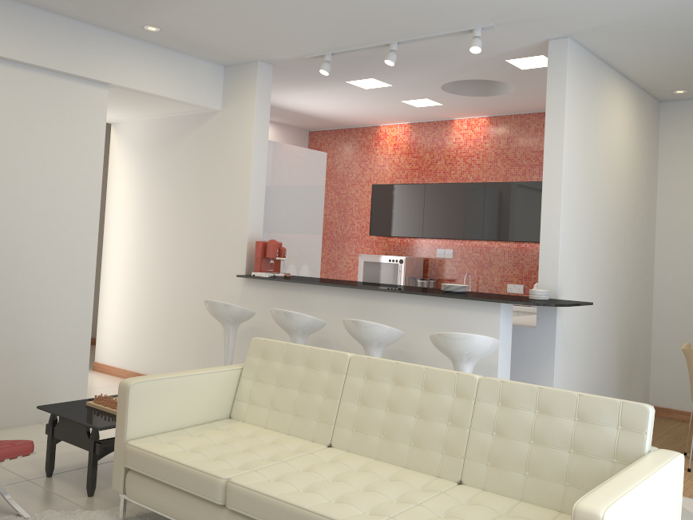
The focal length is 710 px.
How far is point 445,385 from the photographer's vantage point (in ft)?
11.5

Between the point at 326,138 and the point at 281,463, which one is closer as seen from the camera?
the point at 281,463

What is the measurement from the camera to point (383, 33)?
5426mm

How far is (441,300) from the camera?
5.17 meters

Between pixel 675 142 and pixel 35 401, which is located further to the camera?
pixel 675 142

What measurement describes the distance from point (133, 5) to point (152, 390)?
291cm

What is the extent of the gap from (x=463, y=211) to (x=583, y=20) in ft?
11.5

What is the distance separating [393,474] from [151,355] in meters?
4.49

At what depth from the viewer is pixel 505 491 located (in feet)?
10.4

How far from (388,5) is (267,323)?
292 cm

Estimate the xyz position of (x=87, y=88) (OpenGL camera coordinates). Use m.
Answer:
(-2.13, 1.41, -5.74)

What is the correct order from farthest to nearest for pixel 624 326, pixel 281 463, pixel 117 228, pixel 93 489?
pixel 117 228
pixel 624 326
pixel 93 489
pixel 281 463

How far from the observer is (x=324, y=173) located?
751 centimetres

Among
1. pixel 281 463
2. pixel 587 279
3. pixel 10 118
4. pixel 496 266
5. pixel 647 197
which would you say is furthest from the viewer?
pixel 496 266

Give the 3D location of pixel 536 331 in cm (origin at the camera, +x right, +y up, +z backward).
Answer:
(144, -53, -537)

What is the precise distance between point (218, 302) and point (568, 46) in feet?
11.2

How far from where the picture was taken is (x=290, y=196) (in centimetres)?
712

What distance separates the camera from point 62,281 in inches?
224

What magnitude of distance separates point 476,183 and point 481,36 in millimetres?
2896

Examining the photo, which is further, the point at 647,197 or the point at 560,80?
the point at 647,197

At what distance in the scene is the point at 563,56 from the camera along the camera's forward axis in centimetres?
527

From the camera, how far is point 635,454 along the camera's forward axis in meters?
2.90

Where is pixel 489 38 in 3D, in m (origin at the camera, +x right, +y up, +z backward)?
(1.12, 1.72, -5.42)
